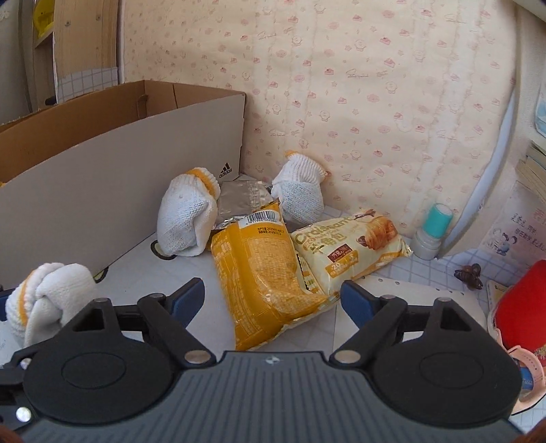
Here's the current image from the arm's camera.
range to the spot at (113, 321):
65 mm.
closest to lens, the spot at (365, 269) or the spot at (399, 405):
The spot at (399, 405).
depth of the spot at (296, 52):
227 mm.
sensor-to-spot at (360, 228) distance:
217 mm.
